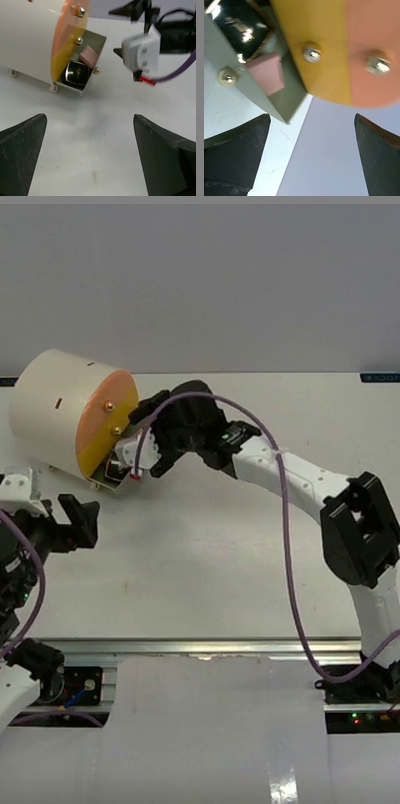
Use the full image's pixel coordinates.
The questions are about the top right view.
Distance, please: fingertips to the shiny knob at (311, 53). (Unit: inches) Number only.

3.0

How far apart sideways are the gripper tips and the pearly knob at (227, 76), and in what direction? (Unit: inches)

3.9 to the left

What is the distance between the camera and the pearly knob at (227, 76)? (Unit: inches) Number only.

7.1

